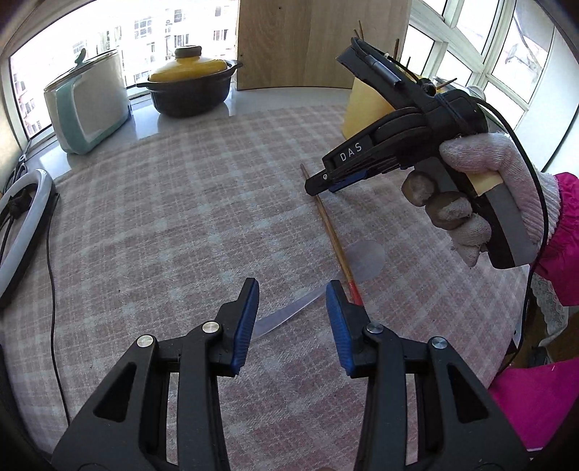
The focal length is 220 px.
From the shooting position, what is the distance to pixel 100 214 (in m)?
0.189

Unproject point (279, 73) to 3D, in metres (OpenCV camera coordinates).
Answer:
(-0.023, -0.363, 0.427)

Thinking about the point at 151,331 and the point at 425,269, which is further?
the point at 425,269

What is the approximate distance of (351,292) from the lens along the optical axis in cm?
18.7

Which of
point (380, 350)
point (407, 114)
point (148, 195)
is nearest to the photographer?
point (380, 350)

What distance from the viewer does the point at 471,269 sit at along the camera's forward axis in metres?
0.223

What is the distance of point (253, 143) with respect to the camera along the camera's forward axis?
29.3cm

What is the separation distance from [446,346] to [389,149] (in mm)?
117

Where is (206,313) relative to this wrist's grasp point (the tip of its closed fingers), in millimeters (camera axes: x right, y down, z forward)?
(-65, 32, 29)

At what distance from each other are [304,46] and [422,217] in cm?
45.5

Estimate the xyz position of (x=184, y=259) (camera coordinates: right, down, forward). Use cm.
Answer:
(-9.4, 2.7, 18.2)

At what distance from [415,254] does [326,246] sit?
108 millimetres

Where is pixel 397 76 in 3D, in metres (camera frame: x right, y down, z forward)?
(0.073, -0.104, 0.114)

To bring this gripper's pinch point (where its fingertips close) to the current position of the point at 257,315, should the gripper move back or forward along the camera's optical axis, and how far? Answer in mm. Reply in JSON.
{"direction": "forward", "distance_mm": 36}

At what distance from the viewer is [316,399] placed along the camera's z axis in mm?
132

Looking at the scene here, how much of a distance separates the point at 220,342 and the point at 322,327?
116mm

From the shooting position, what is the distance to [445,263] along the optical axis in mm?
223

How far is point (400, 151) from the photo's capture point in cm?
13.0

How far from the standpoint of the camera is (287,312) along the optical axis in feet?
0.561

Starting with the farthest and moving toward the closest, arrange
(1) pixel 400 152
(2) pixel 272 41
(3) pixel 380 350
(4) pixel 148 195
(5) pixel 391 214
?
(2) pixel 272 41 > (5) pixel 391 214 > (4) pixel 148 195 > (1) pixel 400 152 > (3) pixel 380 350

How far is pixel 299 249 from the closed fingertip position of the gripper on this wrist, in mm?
79

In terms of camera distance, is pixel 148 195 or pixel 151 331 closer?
pixel 151 331

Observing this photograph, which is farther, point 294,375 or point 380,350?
point 294,375

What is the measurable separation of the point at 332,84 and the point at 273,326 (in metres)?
0.600

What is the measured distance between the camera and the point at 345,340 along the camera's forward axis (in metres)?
0.075

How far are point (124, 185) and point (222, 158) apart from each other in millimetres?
133

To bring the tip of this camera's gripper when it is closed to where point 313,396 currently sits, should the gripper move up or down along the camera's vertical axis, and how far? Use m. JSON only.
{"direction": "down", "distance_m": 0.091}
